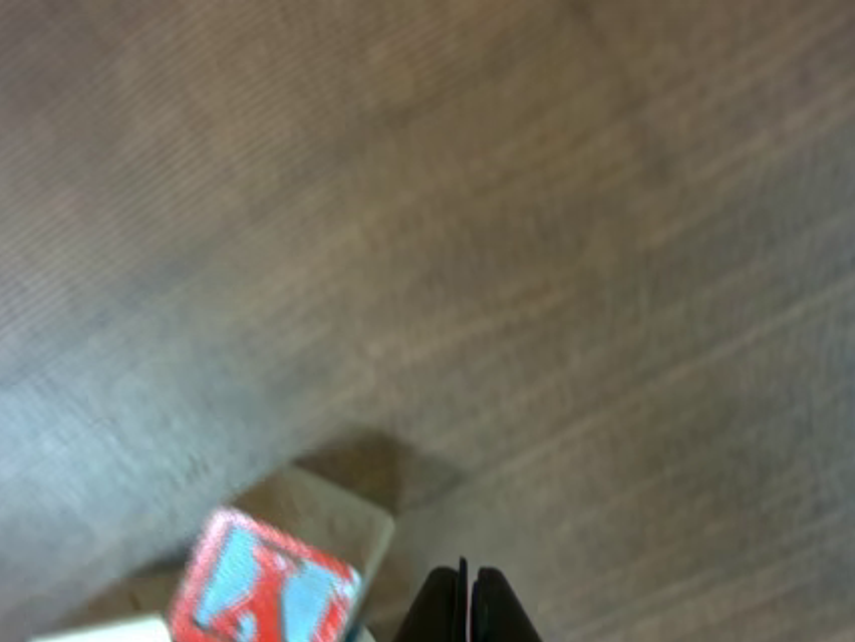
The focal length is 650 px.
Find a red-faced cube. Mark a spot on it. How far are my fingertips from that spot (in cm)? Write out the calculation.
Where the fingertips would meet: pixel (466, 598), depth: about 9.5 cm
Red-faced cube: pixel (265, 598), depth: about 12.0 cm
Forward = object depth - fingertip depth = 12.0 - 9.5 = 2.5 cm
Right of the fingertips: about -3.7 cm
Down from the fingertips: about 0.9 cm
Distance = sqrt(forward^2 + right^2 + down^2) = sqrt(2.5^2 + (-3.7)^2 + 0.9^2) = 4.6 cm
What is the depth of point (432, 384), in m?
0.143
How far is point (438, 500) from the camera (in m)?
0.146
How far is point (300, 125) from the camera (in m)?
0.139
